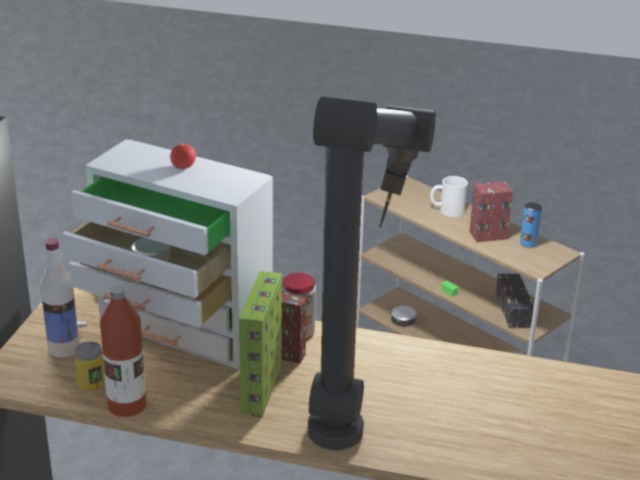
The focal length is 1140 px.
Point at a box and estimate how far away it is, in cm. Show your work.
Location: (260, 343)
Edges: (258, 416), (261, 271)
Size in pixels = √((261 − 258)² + (416 − 271)²) = 145 px
True size ≈ 32.5 cm
Distance = focal length × true size ÷ size in pixels = 1140 × 32.5 ÷ 145 = 255.5 cm
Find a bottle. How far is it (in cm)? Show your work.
Location: (58, 304)
Edges: (42, 299), (73, 295)
Size in pixels = √((73 − 42)² + (299 − 295)²) = 31 px
True size ≈ 7.1 cm
Distance = focal length × true size ÷ size in pixels = 1140 × 7.1 ÷ 31 = 261.1 cm
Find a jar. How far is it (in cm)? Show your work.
Location: (89, 365)
Edges: (87, 341), (91, 389)
Size in pixels = √((91 − 87)² + (389 − 341)²) = 48 px
True size ≈ 11.0 cm
Distance = focal length × true size ÷ size in pixels = 1140 × 11.0 ÷ 48 = 261.2 cm
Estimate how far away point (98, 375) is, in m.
2.614
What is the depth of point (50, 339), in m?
2.721
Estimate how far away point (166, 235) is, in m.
2.494
